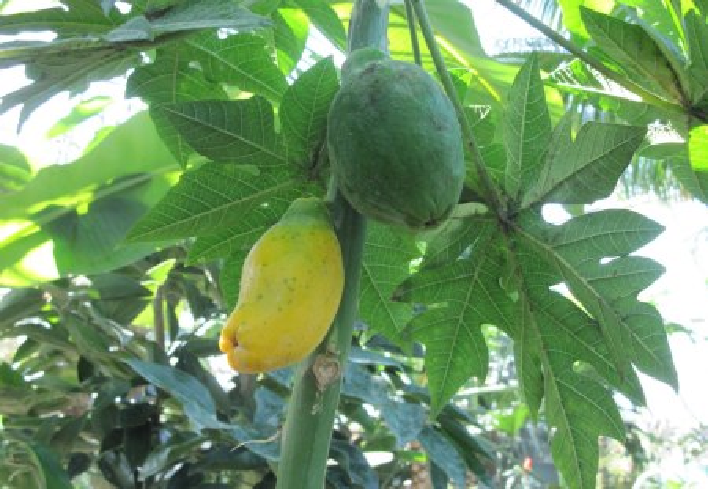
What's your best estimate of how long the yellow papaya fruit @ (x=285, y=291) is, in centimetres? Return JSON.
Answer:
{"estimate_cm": 16.0}
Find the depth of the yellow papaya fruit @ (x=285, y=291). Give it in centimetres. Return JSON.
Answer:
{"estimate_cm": 119.1}
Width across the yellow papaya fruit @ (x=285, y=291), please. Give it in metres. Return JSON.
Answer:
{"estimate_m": 0.088}
